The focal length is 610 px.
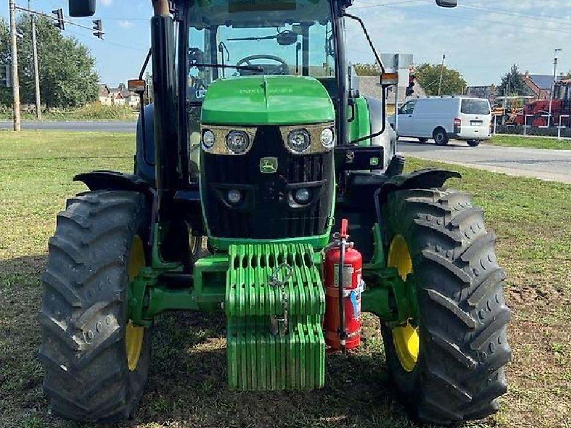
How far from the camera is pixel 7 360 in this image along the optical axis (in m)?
3.97

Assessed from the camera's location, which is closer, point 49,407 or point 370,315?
point 49,407

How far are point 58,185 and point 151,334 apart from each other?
8144 mm

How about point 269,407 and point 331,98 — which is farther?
point 331,98

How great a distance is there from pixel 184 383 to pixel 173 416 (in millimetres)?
383

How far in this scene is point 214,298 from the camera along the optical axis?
298 cm

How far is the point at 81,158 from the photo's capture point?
16513 millimetres

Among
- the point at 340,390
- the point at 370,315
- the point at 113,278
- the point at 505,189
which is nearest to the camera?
the point at 113,278

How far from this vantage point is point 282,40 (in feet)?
14.0

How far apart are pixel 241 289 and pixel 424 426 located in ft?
4.20

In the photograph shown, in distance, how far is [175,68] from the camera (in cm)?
401

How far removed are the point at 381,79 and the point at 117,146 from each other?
17.9m

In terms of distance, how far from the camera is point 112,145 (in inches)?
833

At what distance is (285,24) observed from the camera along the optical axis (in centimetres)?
424

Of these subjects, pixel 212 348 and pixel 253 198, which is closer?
pixel 253 198

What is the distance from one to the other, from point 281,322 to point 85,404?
3.50 ft

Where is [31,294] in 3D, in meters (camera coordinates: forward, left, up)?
(5.27, 2.24, -0.71)

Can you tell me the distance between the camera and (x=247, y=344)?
2.74 m

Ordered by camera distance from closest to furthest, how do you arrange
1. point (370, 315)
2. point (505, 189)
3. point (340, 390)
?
point (340, 390) < point (370, 315) < point (505, 189)

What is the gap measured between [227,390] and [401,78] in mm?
3928

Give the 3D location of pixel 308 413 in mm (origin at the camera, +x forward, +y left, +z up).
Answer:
(3401, -124, -1090)

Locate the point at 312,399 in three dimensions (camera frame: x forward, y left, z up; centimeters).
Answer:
(355, -15, -106)

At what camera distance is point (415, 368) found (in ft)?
10.5
